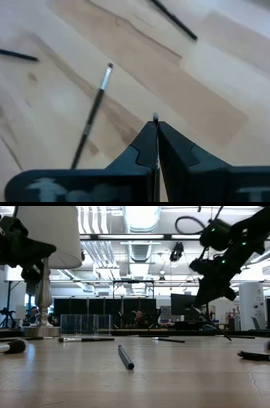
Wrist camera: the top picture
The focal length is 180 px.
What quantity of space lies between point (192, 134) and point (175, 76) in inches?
2.69

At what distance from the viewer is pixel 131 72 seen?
22.7cm

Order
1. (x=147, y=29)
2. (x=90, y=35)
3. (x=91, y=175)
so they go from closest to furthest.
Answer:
(x=91, y=175)
(x=147, y=29)
(x=90, y=35)

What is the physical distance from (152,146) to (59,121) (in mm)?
190

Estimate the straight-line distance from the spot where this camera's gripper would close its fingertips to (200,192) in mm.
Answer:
59

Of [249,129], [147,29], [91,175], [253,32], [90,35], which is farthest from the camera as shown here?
[90,35]

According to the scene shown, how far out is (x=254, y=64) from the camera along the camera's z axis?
0.625 feet

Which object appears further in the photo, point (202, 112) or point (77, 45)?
point (77, 45)

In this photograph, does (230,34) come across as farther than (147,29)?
No

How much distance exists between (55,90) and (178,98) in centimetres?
16.1

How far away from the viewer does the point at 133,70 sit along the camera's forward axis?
0.747ft

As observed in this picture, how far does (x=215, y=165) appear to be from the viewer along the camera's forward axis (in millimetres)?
58

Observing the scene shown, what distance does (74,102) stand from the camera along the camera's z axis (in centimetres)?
23.6

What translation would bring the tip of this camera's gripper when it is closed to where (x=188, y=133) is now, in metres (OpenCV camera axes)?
(0.041, 0.017, 0.079)

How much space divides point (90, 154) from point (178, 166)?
16.1 centimetres

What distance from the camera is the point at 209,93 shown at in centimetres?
19.4

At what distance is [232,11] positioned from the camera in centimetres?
21.5

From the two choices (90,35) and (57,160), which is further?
(90,35)

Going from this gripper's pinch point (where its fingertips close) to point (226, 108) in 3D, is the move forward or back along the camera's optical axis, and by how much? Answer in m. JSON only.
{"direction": "forward", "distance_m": 0.077}

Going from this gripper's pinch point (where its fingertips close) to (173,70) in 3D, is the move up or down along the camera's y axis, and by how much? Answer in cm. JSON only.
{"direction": "up", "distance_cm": 5.3}

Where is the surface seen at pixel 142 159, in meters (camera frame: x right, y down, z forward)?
(0.003, 0.020, 0.063)

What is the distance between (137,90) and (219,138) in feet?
0.335

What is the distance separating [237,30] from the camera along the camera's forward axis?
207 millimetres

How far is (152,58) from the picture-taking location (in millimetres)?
225

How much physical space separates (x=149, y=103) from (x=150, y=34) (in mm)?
94

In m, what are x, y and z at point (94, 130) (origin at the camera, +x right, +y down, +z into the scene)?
(-0.047, 0.034, 0.217)

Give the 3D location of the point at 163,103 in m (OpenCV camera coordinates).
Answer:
(0.032, 0.003, 0.205)
